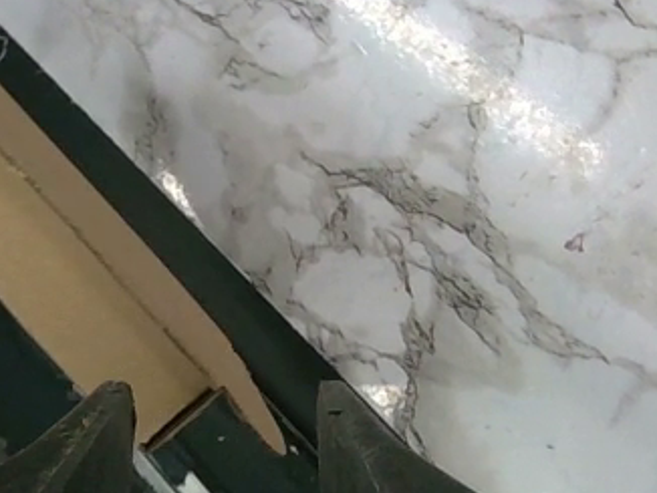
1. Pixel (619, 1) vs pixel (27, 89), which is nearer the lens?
pixel (619, 1)
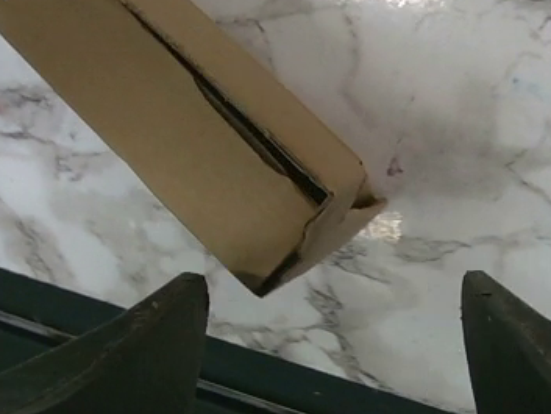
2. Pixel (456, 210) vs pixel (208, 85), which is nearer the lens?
pixel (208, 85)
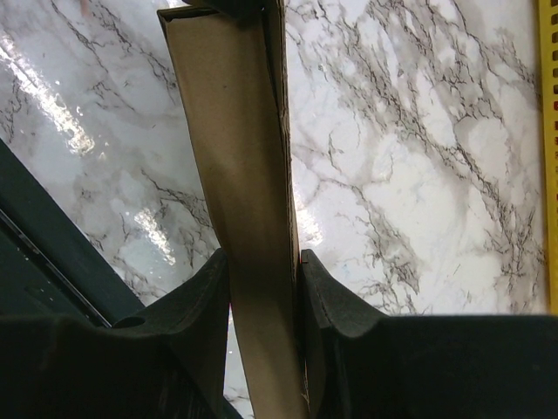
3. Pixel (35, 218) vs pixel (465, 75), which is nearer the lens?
pixel (35, 218)
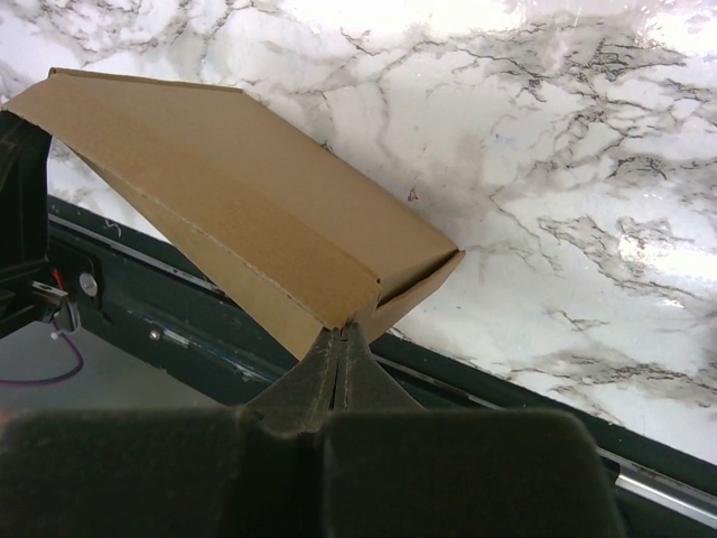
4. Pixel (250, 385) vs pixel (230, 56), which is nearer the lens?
pixel (230, 56)
